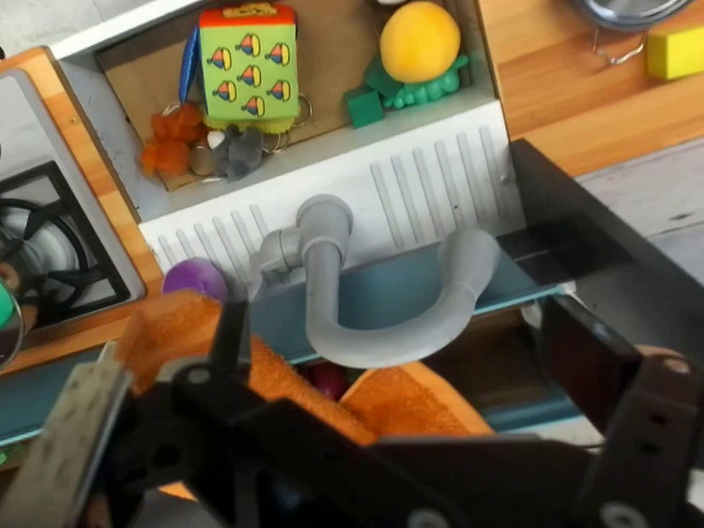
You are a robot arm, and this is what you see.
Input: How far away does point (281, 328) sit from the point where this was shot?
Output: about 36.3 cm
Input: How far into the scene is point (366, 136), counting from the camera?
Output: about 45.7 cm
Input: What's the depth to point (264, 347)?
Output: about 31.9 cm
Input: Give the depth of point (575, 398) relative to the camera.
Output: about 15.1 cm
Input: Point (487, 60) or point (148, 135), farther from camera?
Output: point (148, 135)
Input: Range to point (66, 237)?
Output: about 43.2 cm
